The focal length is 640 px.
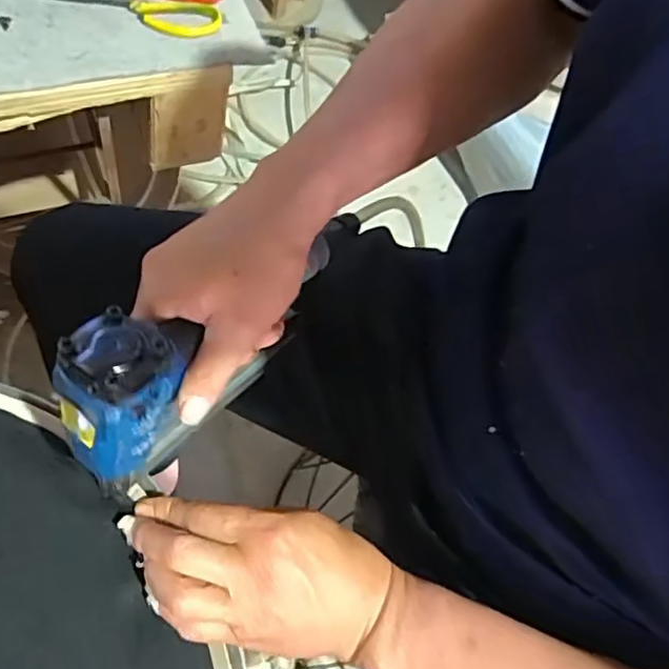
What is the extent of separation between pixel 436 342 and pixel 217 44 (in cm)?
44.5

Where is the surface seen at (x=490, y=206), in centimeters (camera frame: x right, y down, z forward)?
(10.6, -9.1, 49.4)

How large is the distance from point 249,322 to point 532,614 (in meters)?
0.221

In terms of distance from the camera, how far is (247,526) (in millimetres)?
359

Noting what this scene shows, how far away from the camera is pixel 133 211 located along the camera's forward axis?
0.554 meters

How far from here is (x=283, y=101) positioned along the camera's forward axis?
134.2cm

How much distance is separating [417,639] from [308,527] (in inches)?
3.22

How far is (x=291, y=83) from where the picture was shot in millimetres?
1355

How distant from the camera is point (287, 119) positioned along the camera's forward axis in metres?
1.336

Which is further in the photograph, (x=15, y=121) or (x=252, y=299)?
(x=15, y=121)

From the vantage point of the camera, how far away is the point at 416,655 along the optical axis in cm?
35.2

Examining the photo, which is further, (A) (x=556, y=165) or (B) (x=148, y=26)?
(B) (x=148, y=26)

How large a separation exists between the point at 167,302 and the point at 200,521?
131 mm

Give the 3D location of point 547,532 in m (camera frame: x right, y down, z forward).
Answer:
(0.107, 0.104, 0.357)

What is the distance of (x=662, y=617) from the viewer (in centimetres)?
32.9

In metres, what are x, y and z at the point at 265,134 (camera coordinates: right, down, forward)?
(-0.149, -0.400, 1.291)

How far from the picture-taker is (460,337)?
443 mm

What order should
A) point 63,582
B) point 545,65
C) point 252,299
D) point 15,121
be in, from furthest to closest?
point 15,121 → point 545,65 → point 63,582 → point 252,299

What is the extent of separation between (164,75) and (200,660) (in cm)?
55.7

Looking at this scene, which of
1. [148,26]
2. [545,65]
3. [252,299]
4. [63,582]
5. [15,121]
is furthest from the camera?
[148,26]

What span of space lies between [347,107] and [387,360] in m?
0.182

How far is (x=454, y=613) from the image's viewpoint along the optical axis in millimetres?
365
